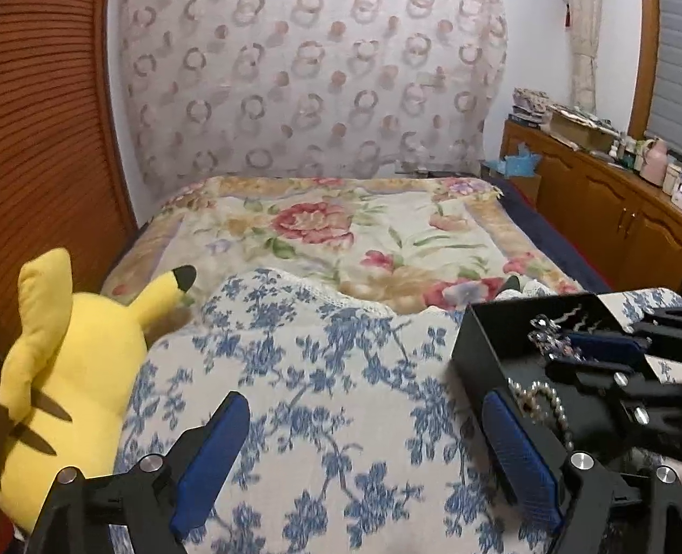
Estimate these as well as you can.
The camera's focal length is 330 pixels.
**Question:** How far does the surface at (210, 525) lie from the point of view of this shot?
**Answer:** 143 mm

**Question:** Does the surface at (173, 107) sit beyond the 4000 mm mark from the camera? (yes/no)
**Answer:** no

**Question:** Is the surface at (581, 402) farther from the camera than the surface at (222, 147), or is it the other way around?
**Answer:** the surface at (222, 147)

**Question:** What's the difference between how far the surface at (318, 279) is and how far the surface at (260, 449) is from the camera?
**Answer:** 582 mm

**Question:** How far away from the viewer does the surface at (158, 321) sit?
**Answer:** 508 mm

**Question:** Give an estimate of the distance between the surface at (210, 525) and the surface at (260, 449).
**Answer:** 61 mm

